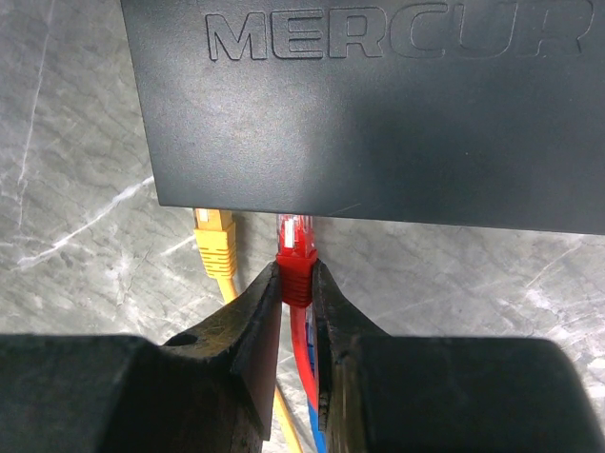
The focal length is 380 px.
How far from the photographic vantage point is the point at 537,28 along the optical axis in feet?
0.269

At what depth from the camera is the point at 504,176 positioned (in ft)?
0.314

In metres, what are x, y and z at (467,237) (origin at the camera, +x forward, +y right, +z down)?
(0.132, 0.059, 0.004)

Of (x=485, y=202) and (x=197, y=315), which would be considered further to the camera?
(x=197, y=315)

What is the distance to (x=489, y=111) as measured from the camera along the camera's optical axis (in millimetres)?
90

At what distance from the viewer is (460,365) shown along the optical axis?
0.107ft

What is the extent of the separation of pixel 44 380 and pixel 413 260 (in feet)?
0.413

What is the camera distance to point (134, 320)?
0.629 ft

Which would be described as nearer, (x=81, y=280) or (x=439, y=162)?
(x=439, y=162)

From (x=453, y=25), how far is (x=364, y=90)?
0.025 metres

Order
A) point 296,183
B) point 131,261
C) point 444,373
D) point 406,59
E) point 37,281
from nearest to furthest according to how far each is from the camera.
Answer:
point 444,373 → point 406,59 → point 296,183 → point 131,261 → point 37,281

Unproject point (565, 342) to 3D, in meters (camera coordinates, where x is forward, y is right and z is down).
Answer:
(0.141, 0.101, 0.044)

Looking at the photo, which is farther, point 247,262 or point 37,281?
point 37,281

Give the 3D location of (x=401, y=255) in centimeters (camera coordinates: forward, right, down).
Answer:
(14.2, 3.8, 1.1)

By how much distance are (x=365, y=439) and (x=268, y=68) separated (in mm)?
90

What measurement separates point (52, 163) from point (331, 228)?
4.83 inches

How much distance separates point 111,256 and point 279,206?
10.5 cm

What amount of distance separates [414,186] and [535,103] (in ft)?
0.112

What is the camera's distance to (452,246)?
0.135 meters

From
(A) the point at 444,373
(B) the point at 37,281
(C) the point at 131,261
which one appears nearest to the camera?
(A) the point at 444,373

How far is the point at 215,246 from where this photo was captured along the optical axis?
0.142m

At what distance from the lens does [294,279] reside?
0.448 ft

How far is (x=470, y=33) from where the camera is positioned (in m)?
0.084
